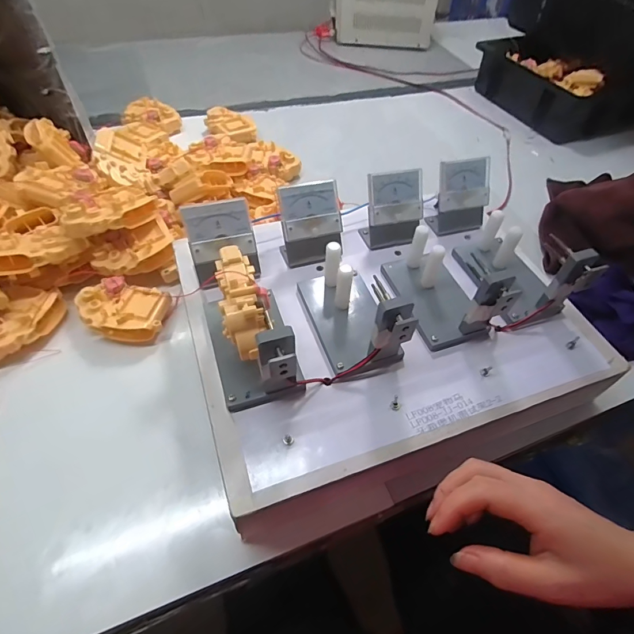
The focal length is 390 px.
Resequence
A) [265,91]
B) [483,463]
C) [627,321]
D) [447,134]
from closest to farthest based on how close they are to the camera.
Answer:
[483,463], [627,321], [447,134], [265,91]

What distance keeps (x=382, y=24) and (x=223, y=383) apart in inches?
44.16

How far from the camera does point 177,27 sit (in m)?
2.384

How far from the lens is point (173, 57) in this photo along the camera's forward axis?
39.47 inches

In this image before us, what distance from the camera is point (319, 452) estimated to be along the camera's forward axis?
31.1 cm

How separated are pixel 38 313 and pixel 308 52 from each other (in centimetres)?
93.2

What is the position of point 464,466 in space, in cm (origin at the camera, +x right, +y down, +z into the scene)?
(10.8, 11.0, 27.1)

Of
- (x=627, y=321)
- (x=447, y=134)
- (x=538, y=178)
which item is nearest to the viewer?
(x=627, y=321)

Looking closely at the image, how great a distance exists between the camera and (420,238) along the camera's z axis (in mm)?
408

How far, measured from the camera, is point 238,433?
12.51 inches

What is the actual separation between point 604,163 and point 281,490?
0.841m

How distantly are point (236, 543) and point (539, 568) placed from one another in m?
0.234

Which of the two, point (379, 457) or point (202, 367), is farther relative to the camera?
point (202, 367)

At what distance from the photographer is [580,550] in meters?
0.222

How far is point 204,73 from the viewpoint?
941mm

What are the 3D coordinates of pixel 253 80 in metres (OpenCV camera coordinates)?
(-0.142, -0.531, 0.931)

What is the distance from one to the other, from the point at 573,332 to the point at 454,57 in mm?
988

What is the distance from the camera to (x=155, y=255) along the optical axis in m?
0.490

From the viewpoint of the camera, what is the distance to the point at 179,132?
2.483ft

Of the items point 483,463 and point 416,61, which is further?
point 416,61

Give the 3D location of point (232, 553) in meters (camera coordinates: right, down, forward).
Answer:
(-0.071, 0.203, 0.324)

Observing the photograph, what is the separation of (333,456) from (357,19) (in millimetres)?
1154

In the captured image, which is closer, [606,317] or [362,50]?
[606,317]
